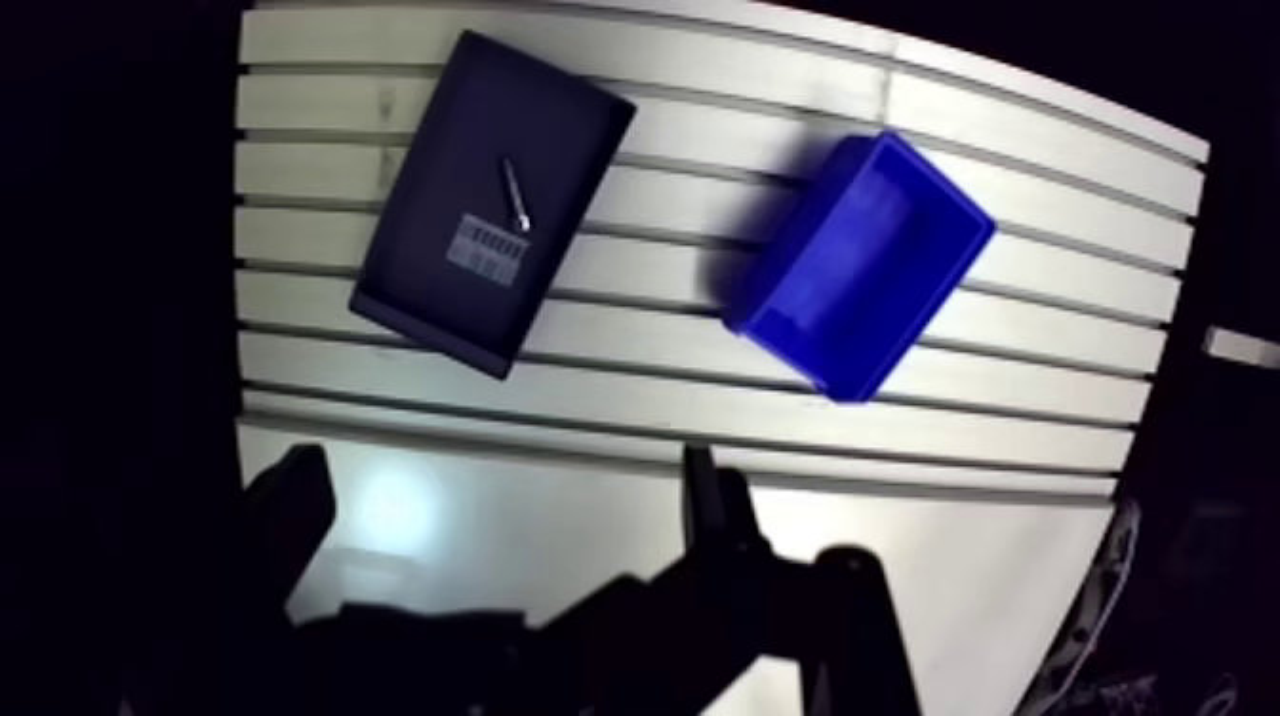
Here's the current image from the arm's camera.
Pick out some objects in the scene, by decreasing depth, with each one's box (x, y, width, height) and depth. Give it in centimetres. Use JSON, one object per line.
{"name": "blue plastic bin", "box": [724, 131, 270, 271], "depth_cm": 50.4}
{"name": "black tray", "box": [350, 30, 284, 347], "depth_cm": 47.3}

